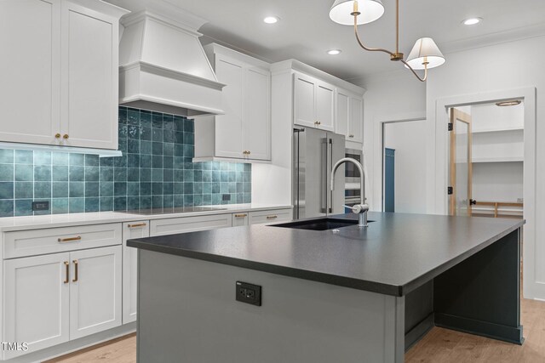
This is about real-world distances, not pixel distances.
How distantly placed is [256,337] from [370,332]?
42 centimetres

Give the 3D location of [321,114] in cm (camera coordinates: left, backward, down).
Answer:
(-60, -494, -82)

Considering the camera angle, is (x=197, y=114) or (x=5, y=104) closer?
(x=5, y=104)

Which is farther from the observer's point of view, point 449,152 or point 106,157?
point 449,152

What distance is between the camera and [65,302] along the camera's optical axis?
2.62m

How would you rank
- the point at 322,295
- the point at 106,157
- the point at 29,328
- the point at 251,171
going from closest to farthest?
the point at 322,295, the point at 29,328, the point at 106,157, the point at 251,171

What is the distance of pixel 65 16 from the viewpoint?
280cm

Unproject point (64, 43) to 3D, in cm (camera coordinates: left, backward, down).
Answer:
(144, -279, -96)

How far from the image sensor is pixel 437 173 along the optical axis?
15.3 ft

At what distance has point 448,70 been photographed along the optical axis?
179 inches

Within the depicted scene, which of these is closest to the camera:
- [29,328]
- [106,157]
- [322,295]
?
[322,295]

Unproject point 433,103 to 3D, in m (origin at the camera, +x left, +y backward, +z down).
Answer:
(-1.86, -4.66, -0.91)

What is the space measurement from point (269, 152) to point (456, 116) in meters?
2.27

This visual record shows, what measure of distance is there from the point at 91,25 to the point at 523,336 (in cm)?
392

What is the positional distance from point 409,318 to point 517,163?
15.4 ft

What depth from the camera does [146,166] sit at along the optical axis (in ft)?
12.1

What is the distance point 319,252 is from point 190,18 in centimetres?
281

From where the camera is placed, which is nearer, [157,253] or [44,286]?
[157,253]

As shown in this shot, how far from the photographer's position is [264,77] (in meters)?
4.50

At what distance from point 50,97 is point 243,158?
1931 mm

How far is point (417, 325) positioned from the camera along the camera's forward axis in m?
2.88

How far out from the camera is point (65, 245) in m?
2.61

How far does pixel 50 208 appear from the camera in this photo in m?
3.03
